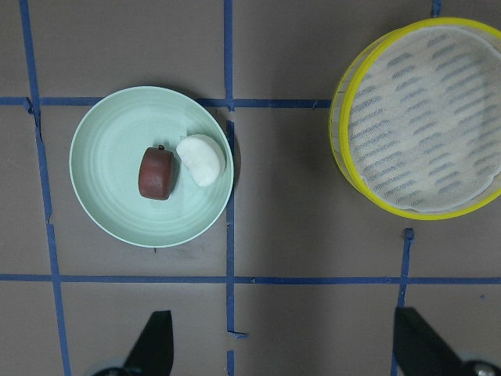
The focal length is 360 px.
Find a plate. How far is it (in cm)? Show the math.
Location: (136, 119)
Endpoints: (92, 108), (210, 226)
Size in pixels = sqrt((210 - 92)**2 + (226 - 108)**2) = 167 px
Real size ~ 19.6 cm
Distance = focal length * real size / size in pixels = 360 * 19.6 / 167 = 42.3 cm
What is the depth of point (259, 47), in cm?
43.5
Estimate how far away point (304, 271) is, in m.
0.50
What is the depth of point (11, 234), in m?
0.49
